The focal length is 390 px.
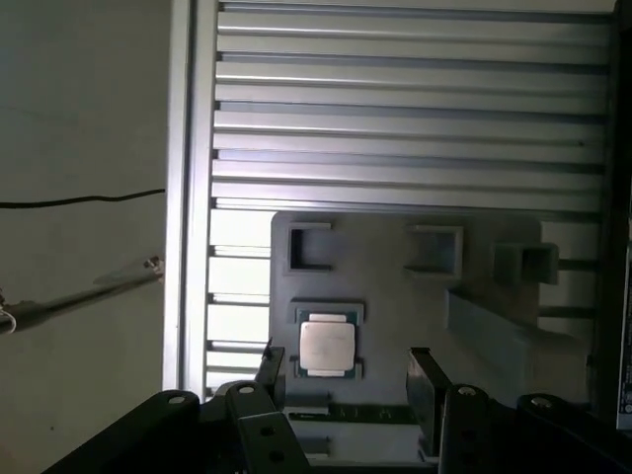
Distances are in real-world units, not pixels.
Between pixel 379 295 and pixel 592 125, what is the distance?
220 millimetres

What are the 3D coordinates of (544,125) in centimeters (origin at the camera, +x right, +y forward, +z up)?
(18.4, 31.3, 9.4)

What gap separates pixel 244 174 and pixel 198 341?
14.4 centimetres

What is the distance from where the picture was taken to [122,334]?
1167 millimetres

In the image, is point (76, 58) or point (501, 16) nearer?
point (501, 16)

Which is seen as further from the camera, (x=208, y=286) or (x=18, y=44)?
(x=18, y=44)

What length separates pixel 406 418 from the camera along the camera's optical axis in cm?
30.2

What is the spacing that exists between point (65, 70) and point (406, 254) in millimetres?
1278

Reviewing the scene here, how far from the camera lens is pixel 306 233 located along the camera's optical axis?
1.030 ft

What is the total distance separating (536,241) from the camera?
1.025ft

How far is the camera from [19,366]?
1179 millimetres

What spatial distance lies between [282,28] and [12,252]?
1256mm

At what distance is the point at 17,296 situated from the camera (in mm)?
1173

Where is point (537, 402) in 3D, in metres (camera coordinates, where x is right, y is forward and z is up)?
(0.060, 0.106, -0.044)

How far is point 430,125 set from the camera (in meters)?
0.316

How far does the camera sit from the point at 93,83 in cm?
114.5

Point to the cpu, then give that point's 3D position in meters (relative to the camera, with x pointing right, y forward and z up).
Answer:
(327, 346), at (0.008, 0.301, -0.081)
